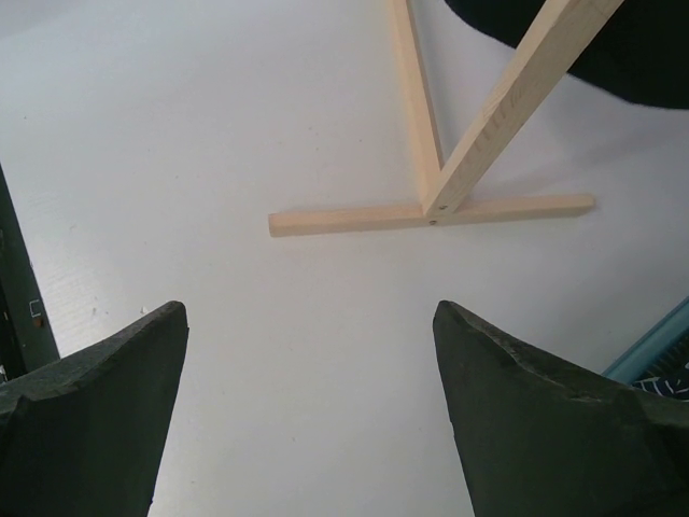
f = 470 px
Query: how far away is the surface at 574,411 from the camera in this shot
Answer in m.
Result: Looks like 0.073 meters.
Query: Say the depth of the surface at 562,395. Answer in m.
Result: Somewhere near 0.079 meters.
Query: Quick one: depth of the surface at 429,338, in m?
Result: I'd estimate 0.369 meters.
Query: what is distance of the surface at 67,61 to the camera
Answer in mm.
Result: Looks like 414 millimeters.
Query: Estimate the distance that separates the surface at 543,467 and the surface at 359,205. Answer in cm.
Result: Roughly 32.6 centimeters in a straight line.
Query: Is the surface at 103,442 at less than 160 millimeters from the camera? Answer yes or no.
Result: yes
